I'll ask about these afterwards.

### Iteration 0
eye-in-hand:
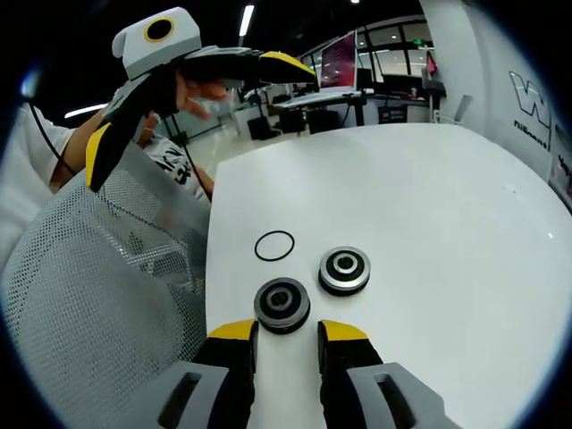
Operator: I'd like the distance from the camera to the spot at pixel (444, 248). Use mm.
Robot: Approximately 148 millimeters.
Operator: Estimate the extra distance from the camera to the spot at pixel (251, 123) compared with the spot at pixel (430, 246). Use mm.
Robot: Approximately 2718 millimeters.
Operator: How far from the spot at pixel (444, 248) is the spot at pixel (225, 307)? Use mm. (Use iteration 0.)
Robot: Straight line: 227 millimeters.
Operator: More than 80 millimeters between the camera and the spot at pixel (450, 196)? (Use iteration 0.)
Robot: Yes

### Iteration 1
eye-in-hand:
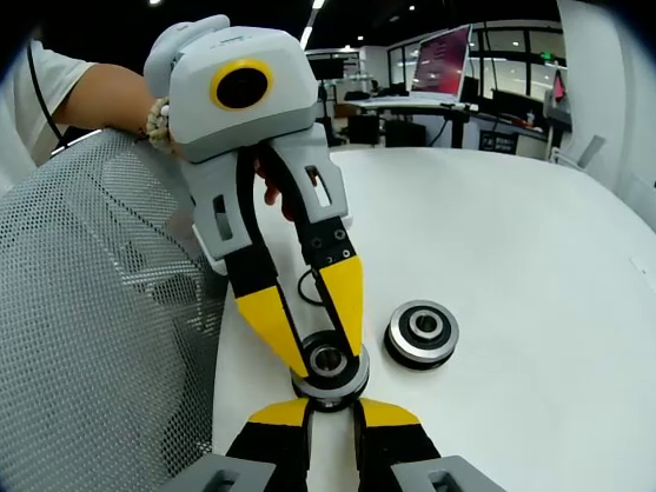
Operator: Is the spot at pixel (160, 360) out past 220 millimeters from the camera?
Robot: No
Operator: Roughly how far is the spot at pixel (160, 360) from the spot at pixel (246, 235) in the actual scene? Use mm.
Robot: approx 119 millimeters
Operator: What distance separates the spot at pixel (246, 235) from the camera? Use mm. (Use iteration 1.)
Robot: Close to 118 millimeters.
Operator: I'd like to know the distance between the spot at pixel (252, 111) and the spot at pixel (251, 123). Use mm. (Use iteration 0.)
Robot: About 236 millimeters, straight-line.

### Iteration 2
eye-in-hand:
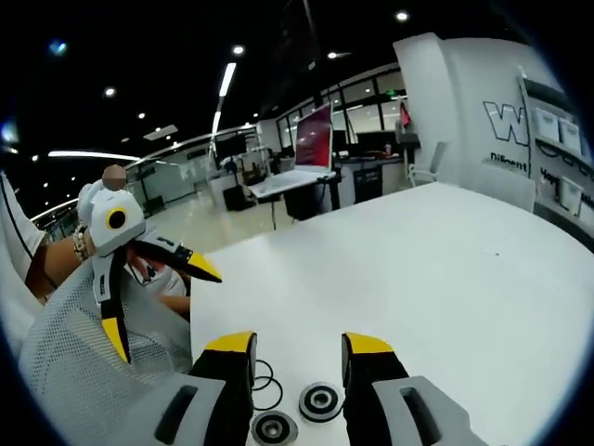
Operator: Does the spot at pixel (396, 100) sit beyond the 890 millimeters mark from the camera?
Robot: Yes
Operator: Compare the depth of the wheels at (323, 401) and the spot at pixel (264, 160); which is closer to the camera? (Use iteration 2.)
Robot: Should be the wheels at (323, 401).
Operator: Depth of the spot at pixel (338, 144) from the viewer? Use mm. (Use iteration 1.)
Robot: Around 3065 millimeters.

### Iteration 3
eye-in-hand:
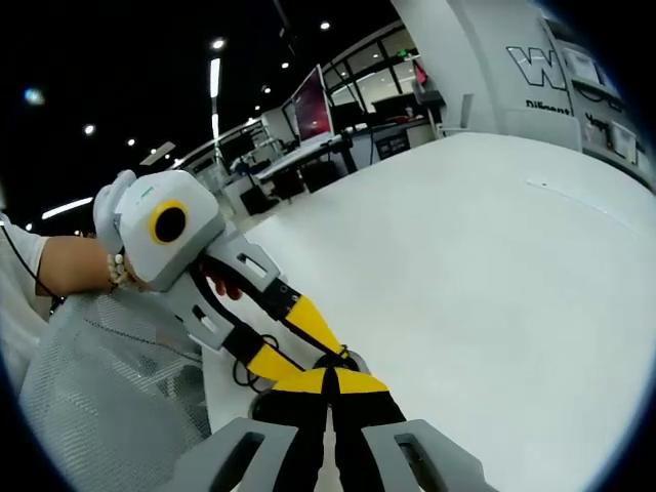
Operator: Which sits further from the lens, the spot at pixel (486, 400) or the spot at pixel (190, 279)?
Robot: The spot at pixel (190, 279) is further.
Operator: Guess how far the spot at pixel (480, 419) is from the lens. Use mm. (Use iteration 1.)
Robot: 92 millimeters or so.
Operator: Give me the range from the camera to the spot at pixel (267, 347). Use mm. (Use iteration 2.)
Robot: Roughly 225 millimeters from the viewpoint.
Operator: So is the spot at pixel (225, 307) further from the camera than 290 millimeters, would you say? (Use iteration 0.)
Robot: No
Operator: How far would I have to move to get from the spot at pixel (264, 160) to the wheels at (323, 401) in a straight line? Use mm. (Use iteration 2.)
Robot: They're about 3958 millimeters apart.
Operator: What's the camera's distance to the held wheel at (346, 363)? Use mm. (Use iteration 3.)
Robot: It's 135 millimeters away.
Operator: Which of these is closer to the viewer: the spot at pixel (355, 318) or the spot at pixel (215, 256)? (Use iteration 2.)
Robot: The spot at pixel (355, 318) sits closer.
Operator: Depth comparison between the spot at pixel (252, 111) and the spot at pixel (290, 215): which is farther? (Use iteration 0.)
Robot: It's the spot at pixel (252, 111).
